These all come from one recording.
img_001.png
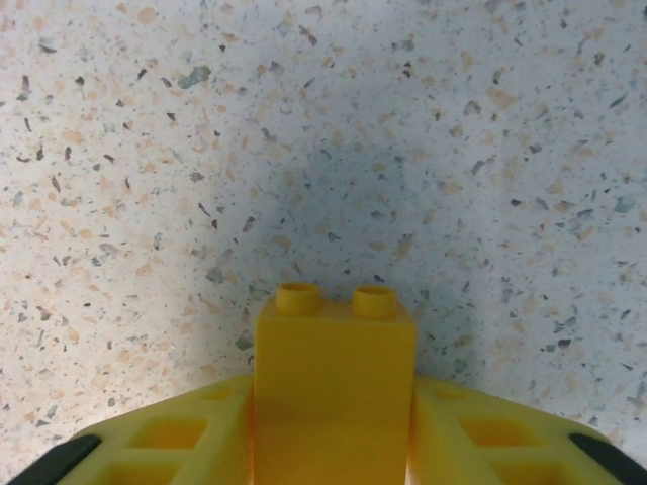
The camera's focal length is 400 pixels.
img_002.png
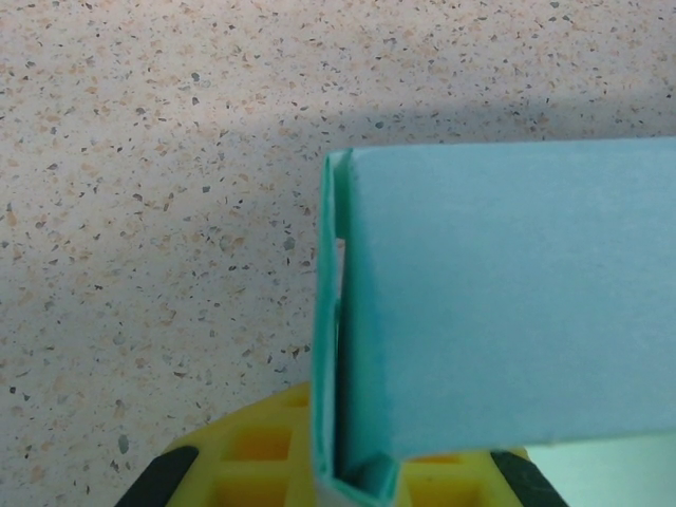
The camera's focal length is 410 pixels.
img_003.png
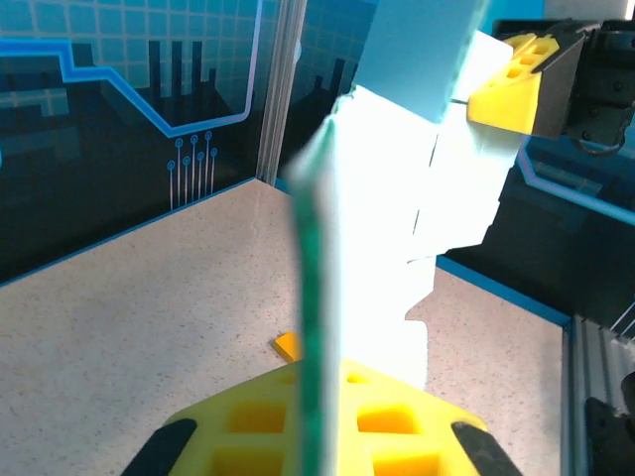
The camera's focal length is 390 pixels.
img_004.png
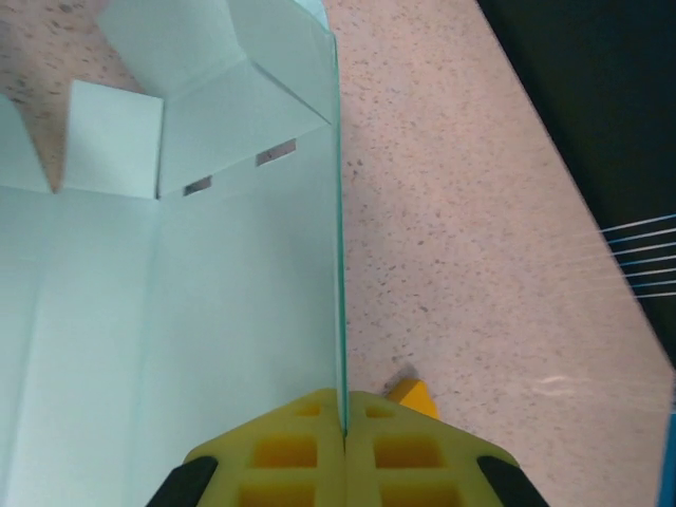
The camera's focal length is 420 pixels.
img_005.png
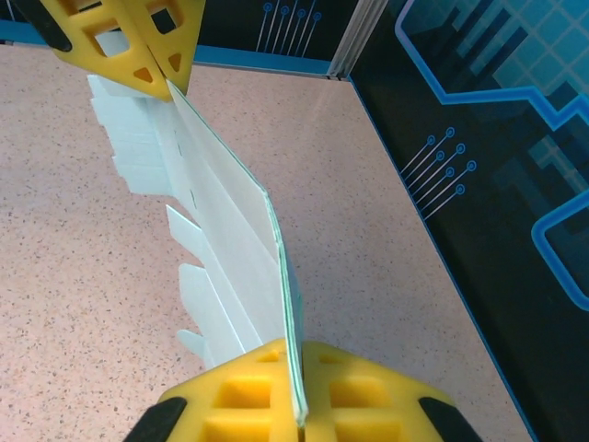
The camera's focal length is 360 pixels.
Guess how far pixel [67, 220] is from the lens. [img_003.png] Along the camera's viewing axis, pixel [67, 220] is 23 inches out.
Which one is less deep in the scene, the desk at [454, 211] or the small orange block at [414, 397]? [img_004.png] Between the desk at [454, 211] and the small orange block at [414, 397], the lens is nearest to the small orange block.
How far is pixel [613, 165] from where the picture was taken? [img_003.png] The estimated depth of pixel [613, 165] from the camera is 24 inches.
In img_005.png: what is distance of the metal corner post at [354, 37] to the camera Measured from the camera, the metal corner post at [354, 37] is 31 inches away.
